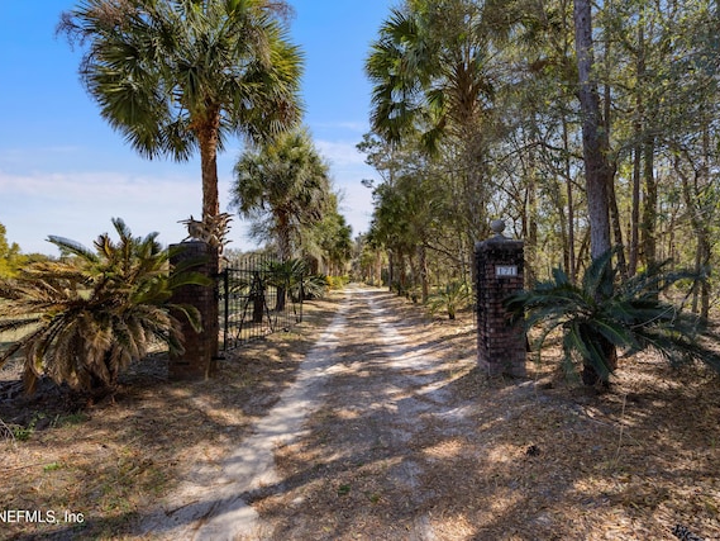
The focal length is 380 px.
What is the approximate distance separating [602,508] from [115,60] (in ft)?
28.9

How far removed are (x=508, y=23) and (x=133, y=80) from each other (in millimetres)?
7369

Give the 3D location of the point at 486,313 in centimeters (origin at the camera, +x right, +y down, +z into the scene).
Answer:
(193, 66, 584)

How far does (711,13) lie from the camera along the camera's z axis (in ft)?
14.4

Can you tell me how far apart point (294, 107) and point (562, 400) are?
7.61m

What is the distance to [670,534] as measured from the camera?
2.34 metres

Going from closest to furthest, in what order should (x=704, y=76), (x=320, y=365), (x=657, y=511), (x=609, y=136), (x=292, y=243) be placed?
1. (x=657, y=511)
2. (x=704, y=76)
3. (x=609, y=136)
4. (x=320, y=365)
5. (x=292, y=243)

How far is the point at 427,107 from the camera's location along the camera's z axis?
1007cm

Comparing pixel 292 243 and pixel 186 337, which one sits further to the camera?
pixel 292 243

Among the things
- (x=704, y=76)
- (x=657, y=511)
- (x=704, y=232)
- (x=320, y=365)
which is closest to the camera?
(x=657, y=511)

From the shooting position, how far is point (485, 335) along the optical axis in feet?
19.2

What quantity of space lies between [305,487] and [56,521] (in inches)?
68.0

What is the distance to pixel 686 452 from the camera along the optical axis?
3.28 metres

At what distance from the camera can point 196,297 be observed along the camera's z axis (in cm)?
576

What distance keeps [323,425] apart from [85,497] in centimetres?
233

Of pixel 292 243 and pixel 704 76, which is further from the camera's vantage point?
pixel 292 243

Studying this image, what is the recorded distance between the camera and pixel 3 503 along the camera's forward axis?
2604 millimetres

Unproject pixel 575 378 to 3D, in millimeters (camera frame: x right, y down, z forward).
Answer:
(2193, 1101, 3921)

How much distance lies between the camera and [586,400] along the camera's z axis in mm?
4392

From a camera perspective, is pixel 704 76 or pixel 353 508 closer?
pixel 353 508

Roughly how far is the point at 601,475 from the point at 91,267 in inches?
222

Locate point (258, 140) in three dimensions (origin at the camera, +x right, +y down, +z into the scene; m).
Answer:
(-2.45, -3.13, 9.04)

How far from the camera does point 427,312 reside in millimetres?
14673
